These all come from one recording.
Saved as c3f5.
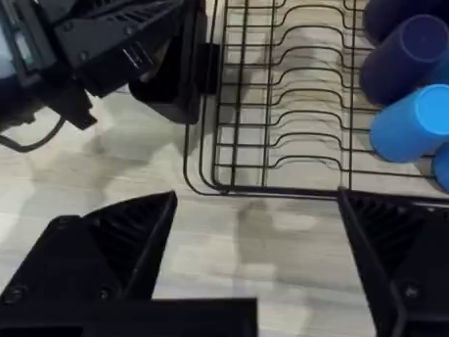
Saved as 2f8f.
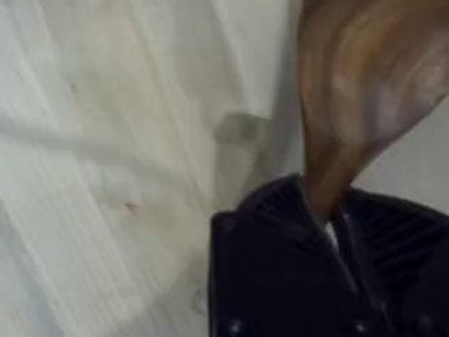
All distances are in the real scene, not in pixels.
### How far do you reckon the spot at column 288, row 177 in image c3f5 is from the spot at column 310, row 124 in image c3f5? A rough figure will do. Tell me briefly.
roughly 0.08 m

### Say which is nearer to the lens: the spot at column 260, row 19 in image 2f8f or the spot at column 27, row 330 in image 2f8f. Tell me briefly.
It's the spot at column 260, row 19 in image 2f8f.

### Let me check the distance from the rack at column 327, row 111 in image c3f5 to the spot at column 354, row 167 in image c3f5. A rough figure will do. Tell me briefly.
My estimate is 0.08 m.

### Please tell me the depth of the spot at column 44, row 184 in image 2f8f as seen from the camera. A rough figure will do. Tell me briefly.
Roughly 0.26 m.

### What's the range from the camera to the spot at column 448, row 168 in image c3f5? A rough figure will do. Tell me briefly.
That's 0.40 m.

